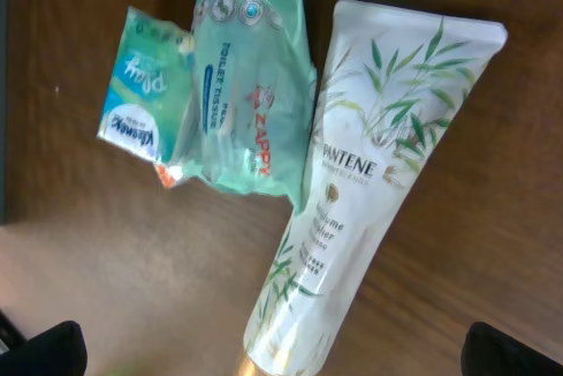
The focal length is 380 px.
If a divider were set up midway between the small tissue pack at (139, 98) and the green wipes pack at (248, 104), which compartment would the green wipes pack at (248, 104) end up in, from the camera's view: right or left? right
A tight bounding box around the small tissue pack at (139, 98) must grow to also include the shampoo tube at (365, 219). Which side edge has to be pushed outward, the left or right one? right
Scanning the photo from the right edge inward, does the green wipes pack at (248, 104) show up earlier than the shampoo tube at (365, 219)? no
